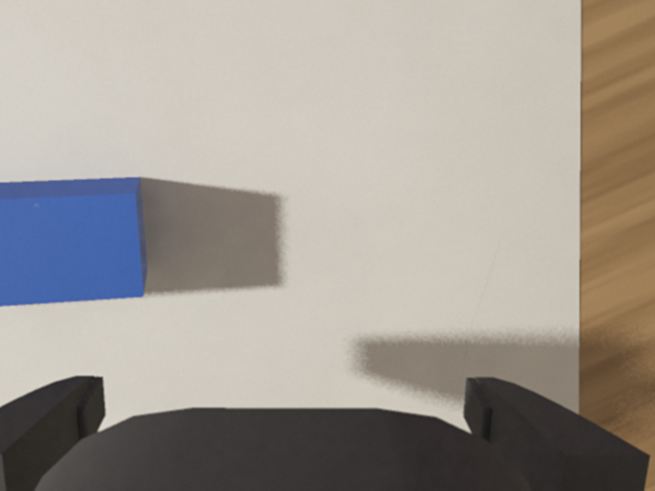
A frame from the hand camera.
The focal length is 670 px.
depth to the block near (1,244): 16.6 centimetres
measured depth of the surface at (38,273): 17.0 centimetres
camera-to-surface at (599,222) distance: 22.6 centimetres
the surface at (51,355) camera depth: 20.0 centimetres
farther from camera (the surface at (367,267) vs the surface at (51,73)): The surface at (367,267)
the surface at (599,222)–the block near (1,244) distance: 18.2 centimetres
